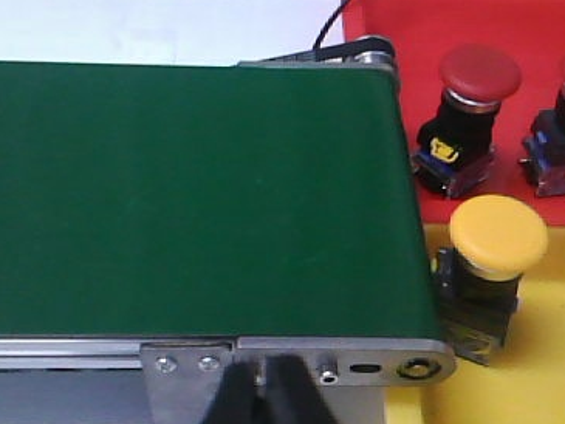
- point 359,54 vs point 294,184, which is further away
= point 359,54
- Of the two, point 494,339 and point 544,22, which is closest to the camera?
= point 494,339
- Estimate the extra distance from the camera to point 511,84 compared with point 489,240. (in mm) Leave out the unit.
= 59
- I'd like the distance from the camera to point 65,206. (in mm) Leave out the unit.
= 306
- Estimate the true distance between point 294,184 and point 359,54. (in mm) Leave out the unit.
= 94
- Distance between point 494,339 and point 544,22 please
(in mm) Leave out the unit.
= 275
